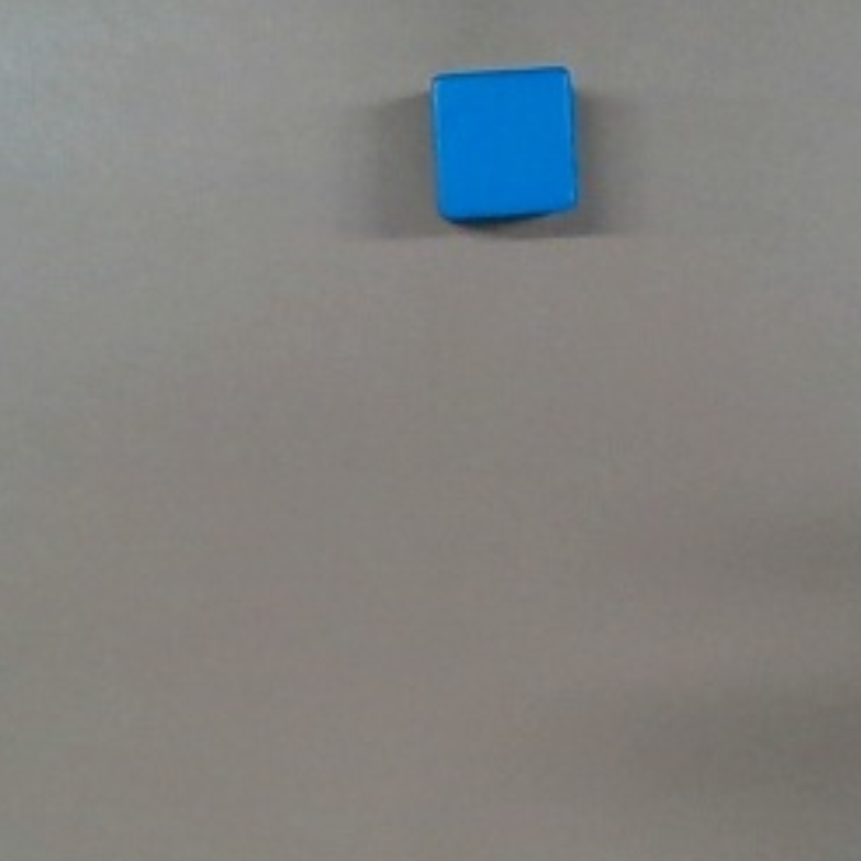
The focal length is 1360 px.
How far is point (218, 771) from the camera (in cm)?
57.6
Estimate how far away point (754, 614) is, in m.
0.56
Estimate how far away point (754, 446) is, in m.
0.55
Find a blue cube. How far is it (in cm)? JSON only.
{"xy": [502, 124], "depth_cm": 47.7}
